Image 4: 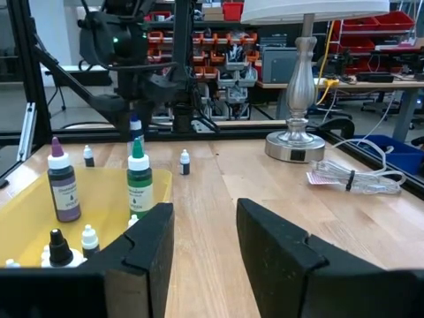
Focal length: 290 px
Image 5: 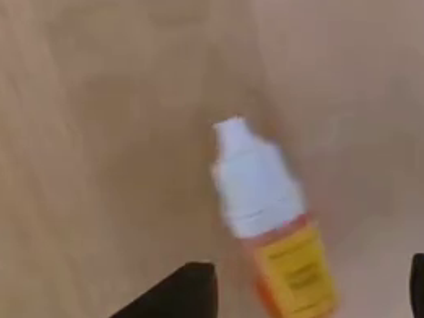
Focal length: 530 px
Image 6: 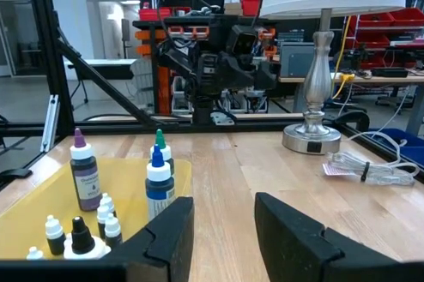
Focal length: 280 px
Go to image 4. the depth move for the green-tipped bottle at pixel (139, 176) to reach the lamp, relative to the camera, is farther
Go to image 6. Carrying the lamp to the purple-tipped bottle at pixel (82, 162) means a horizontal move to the left in the frame.
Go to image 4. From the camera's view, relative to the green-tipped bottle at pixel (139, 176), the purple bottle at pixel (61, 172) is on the left.
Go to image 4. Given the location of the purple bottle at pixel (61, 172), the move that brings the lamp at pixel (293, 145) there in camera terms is 0.39 m left, 0.04 m down and 0.22 m back.
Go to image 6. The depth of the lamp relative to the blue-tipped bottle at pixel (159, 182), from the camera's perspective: farther.
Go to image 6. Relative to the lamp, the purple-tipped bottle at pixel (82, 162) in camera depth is closer.
